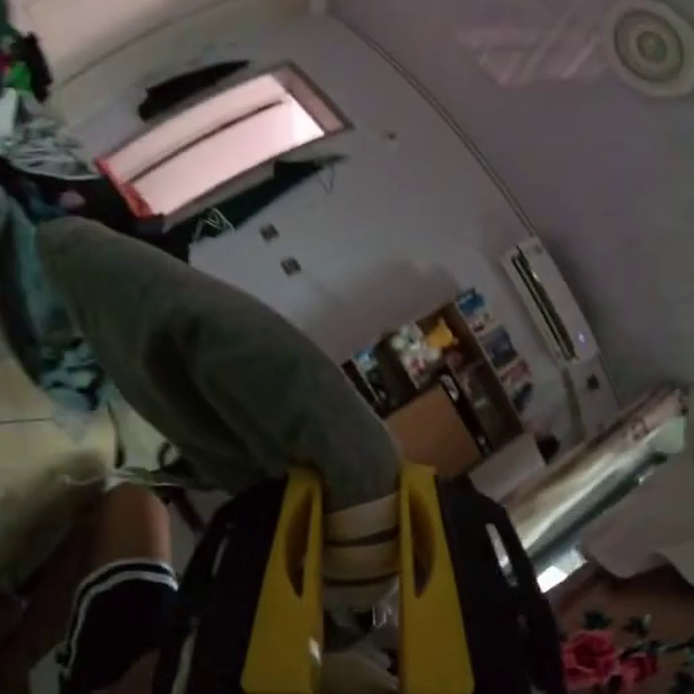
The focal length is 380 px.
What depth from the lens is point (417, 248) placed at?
2.422m

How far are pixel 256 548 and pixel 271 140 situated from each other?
3003mm

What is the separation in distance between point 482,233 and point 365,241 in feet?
2.644

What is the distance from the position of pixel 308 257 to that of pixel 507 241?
1352mm

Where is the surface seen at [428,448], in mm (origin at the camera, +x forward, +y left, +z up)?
(1989, -451, -547)

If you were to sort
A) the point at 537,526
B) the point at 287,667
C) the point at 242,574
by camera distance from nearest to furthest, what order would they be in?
the point at 287,667 → the point at 242,574 → the point at 537,526

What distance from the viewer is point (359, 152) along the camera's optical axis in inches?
99.03

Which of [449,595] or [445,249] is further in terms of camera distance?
[445,249]

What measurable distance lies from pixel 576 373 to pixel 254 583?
2833 millimetres

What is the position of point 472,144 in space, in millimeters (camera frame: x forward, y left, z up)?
(2631, -884, 1571)

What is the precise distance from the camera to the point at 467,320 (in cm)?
222.6

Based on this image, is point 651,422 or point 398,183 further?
point 398,183

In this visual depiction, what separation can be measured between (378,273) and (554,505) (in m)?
1.673

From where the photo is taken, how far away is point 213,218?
230.3 cm

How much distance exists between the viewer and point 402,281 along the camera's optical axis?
2370 millimetres

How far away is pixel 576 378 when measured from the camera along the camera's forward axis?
93.54 inches

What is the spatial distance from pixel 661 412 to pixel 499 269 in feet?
4.574

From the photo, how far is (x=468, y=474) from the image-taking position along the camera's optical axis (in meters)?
1.988

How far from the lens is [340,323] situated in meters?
2.292

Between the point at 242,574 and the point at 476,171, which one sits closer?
the point at 242,574

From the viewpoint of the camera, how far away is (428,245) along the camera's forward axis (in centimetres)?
243.4

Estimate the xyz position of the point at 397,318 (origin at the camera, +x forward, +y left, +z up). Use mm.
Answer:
(2324, -304, 181)

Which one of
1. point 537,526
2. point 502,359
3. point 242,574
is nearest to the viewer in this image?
point 242,574
